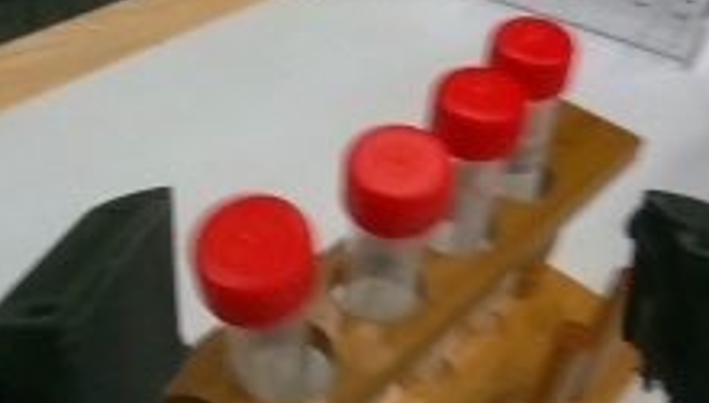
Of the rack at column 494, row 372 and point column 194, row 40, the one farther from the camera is point column 194, row 40.
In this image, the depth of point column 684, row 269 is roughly 0.082 meters.
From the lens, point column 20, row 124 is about 0.346 meters away.
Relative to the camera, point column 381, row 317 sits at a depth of 0.158 meters.
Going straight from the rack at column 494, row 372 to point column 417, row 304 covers 0.086 meters.
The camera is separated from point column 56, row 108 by 0.358 meters.
